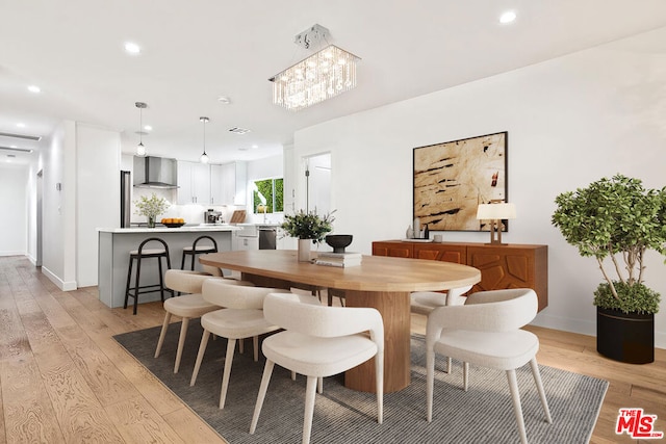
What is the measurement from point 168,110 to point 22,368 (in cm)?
348

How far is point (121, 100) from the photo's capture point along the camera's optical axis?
4.37 m

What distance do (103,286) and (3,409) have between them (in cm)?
269

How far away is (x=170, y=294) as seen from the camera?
15.1 feet

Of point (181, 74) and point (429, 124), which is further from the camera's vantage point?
point (429, 124)

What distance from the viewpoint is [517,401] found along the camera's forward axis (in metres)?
1.49

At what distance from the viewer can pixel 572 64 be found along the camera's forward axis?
3.21 m

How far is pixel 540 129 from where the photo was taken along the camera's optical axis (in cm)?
340

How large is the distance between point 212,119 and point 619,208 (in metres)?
4.94

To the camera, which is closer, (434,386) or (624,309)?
(434,386)

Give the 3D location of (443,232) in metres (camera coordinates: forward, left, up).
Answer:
(4.09, -1.30, -0.12)

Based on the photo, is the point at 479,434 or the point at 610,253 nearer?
the point at 479,434

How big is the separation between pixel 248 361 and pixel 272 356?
43.4 inches

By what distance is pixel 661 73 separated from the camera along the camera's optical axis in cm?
281

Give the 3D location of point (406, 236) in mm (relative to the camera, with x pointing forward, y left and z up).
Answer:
(4238, -893, -177)

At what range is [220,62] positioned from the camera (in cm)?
336

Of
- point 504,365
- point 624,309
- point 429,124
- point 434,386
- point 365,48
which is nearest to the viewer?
point 504,365

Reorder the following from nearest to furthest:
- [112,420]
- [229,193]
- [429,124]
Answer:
1. [112,420]
2. [429,124]
3. [229,193]

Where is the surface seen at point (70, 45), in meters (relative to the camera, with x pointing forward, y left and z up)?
(3.00, 2.27, 1.53)

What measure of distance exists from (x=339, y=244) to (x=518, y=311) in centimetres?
118

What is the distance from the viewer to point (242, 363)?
8.25ft

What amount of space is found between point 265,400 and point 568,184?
318 centimetres

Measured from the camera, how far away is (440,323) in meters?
1.68
